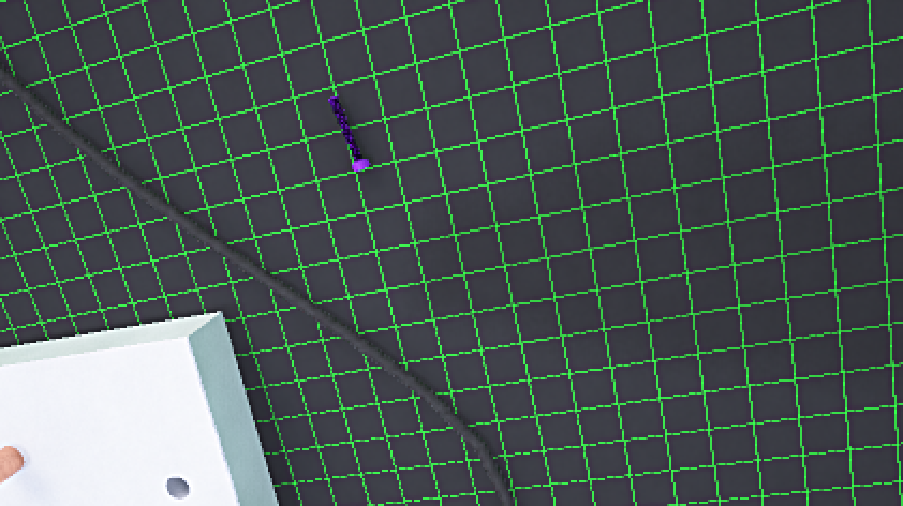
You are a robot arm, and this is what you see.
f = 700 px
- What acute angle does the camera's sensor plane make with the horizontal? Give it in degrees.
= 14
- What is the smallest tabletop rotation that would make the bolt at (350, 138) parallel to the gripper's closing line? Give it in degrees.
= 67
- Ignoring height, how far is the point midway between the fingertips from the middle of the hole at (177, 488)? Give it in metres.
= 0.094
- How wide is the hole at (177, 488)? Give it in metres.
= 0.008
